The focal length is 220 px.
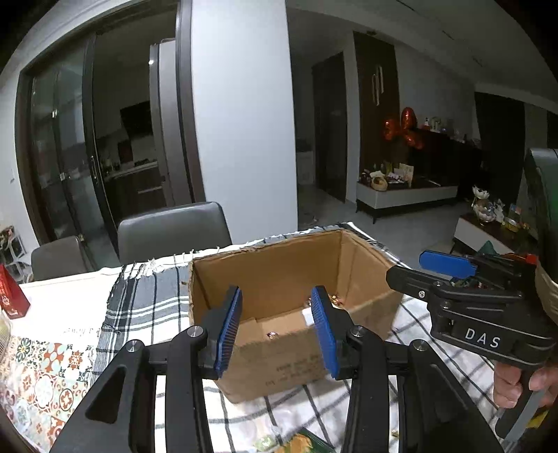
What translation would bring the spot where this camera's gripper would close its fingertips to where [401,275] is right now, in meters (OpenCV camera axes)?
(0.091, -0.007, 0.005)

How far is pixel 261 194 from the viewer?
54.15 inches

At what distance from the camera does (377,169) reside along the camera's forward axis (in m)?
2.33

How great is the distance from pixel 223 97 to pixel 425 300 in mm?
1304

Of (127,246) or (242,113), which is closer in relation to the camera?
(127,246)

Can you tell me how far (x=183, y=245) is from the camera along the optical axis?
0.60 m

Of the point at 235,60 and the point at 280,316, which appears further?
the point at 235,60

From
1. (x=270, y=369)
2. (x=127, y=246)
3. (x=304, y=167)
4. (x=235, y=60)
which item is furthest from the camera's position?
(x=304, y=167)

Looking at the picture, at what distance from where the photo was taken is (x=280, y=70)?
1.02 metres

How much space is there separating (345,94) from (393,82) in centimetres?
68.9

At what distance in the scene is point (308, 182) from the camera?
3557 mm

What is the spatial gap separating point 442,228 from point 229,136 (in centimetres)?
256.2

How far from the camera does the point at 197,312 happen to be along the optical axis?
0.692 ft

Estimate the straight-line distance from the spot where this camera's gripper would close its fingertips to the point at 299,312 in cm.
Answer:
25.7

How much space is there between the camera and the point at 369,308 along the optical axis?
7.45 inches

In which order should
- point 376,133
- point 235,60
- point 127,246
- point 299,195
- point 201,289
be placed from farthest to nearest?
point 299,195 > point 376,133 > point 235,60 > point 127,246 > point 201,289

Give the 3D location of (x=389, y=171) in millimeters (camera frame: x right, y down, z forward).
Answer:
(1411, -816, 2313)

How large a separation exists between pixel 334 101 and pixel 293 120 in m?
1.82

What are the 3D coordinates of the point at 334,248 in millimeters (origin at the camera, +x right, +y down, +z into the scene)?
(94, 19, 335)

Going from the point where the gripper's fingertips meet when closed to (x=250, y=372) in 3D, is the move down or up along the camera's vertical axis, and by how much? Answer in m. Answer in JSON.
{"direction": "down", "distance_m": 0.099}

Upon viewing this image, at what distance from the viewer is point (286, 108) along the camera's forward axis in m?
1.15

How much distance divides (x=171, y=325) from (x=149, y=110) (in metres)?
3.44

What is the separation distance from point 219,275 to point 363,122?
2.50 m

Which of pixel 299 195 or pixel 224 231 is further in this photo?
pixel 299 195

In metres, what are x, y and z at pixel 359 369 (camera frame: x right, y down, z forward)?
(0.029, 0.047, 0.061)

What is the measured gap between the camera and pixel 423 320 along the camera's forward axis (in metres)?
0.31

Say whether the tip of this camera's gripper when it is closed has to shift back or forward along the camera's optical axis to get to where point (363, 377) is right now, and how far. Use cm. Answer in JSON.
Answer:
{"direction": "back", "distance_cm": 7.5}
